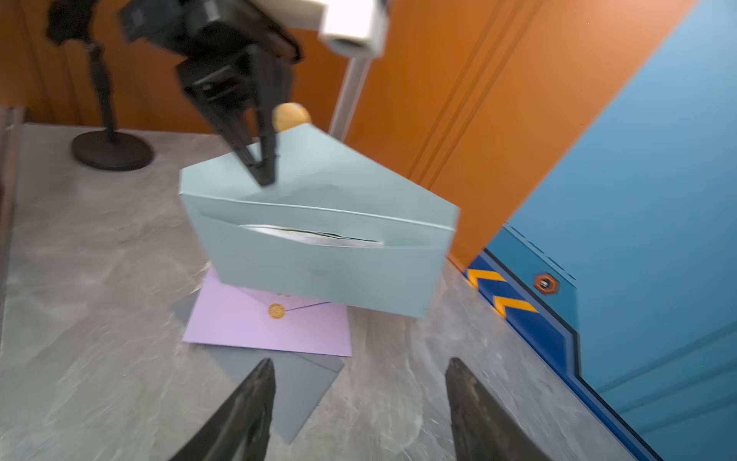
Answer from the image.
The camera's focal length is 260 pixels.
If someone blew on the lilac envelope @ column 231, row 319 from the side facing the middle of the photo, which way would it drift in the image, left or right?
Options: right | left
left
Nudging the lilac envelope @ column 231, row 319 sideways with fingers on its left side in the camera's view: away from the gripper or toward the gripper?
Options: toward the gripper | away from the gripper
toward the gripper
